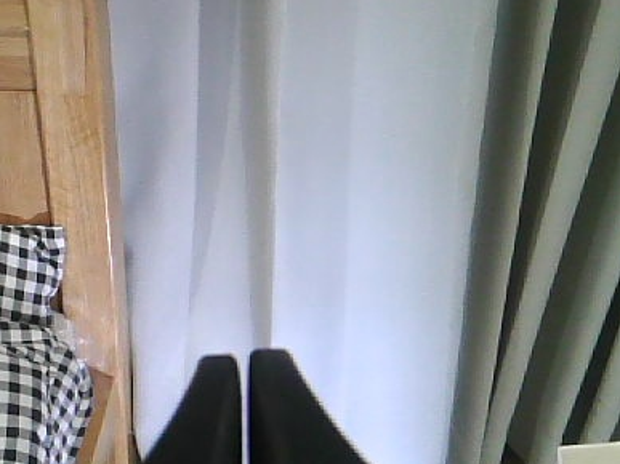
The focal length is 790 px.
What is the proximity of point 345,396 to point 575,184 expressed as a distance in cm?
38.8

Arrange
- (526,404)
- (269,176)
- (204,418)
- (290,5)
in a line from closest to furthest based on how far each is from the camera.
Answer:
(204,418)
(290,5)
(269,176)
(526,404)

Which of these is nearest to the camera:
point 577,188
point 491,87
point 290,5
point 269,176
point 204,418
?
point 204,418

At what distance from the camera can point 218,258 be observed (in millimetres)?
931

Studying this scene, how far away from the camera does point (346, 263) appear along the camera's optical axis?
0.935 m

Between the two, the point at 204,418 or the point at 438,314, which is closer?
the point at 204,418

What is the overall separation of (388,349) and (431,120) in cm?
28.7

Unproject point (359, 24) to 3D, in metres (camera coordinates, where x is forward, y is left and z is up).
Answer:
(0.830, -0.051, 0.216)

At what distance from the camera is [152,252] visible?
0.921 m

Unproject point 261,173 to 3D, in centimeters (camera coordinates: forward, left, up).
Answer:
(84.2, 5.1, 6.2)

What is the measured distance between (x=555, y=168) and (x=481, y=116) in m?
0.188

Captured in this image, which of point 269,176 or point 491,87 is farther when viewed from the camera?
point 491,87

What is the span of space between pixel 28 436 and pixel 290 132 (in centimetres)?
38.9

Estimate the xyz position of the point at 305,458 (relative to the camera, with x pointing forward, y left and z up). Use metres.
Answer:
(0.085, 0.001, -0.024)

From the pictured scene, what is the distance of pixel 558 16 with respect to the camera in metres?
0.954

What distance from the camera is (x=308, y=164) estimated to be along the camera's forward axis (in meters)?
0.855

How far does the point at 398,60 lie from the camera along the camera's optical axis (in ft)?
2.761

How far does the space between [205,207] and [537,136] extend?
0.417 meters

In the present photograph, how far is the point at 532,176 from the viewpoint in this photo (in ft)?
3.368

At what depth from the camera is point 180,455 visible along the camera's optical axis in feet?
0.287

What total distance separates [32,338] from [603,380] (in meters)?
0.802

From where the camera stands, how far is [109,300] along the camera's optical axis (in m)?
0.845

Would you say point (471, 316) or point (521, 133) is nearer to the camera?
point (521, 133)
